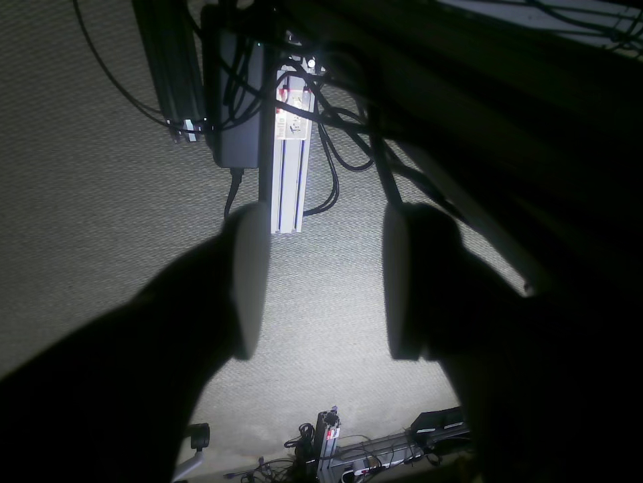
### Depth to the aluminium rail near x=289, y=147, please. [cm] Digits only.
60.2

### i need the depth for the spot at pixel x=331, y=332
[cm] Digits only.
103.2

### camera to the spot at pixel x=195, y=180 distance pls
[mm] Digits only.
675

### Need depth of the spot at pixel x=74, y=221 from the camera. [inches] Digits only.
26.5

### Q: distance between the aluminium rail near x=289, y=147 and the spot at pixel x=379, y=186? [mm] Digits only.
244

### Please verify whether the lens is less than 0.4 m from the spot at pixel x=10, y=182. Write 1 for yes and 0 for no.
0

